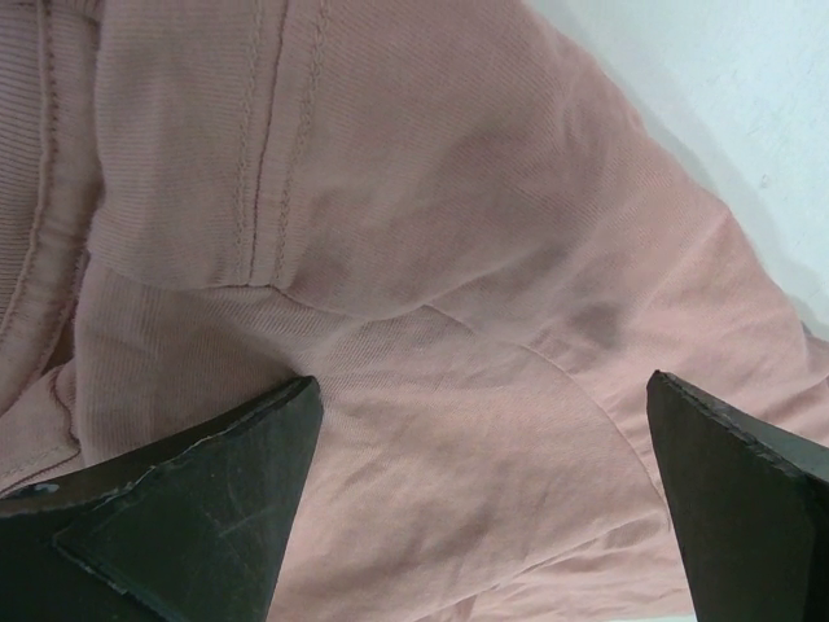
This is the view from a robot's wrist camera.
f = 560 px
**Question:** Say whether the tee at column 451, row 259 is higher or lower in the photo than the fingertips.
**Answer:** Higher.

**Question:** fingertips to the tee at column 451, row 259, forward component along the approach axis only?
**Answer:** ~1.6 cm.

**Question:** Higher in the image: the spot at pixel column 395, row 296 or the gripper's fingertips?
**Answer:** The spot at pixel column 395, row 296.

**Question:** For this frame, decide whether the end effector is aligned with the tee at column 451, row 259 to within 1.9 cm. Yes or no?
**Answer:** No.

